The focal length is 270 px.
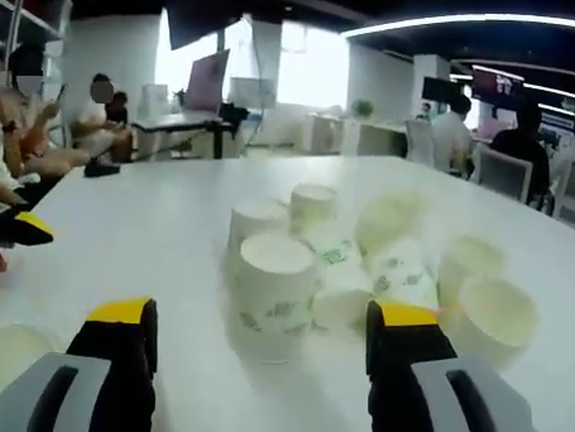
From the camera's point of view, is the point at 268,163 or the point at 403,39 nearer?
the point at 268,163

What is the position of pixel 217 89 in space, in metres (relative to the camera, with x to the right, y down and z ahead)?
(-0.223, -0.413, 0.782)

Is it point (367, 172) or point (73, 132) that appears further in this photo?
point (73, 132)

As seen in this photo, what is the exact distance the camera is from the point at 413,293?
7.29 inches

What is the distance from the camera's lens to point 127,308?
0.297 feet

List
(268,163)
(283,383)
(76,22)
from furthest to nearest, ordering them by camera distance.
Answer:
(76,22) → (268,163) → (283,383)

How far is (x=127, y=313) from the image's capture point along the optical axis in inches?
3.44

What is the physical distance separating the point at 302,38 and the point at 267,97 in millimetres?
1385

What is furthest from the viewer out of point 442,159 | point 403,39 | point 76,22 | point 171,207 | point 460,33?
point 403,39

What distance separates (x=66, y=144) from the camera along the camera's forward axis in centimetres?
233.8

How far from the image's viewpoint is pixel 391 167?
86.4 cm

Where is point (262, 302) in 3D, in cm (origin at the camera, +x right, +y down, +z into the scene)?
(-1.5, 5.6, 16.5)

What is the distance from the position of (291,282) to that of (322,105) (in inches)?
200.76

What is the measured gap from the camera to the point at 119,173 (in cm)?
55.3

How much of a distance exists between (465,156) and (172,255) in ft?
6.763

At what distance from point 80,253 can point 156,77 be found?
426.7 centimetres

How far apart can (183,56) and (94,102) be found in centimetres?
194.4

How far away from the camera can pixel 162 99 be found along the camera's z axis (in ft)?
6.635

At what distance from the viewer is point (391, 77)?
203.02 inches

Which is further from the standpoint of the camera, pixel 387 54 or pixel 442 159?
pixel 387 54

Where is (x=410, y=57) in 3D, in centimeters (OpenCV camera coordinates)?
(312.1, -370.0, 518.8)

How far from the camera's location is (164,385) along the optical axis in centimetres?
14.5

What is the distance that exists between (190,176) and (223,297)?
0.414 m
